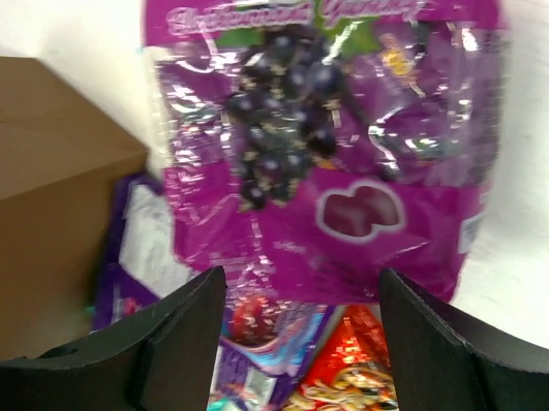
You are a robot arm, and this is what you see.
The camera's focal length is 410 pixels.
Give the depth of the spot at pixel (428, 26) relative to the camera. I need it in meters. -> 0.120 m.
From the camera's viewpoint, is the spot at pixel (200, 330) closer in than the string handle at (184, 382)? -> No string handle in view, so I can't say.
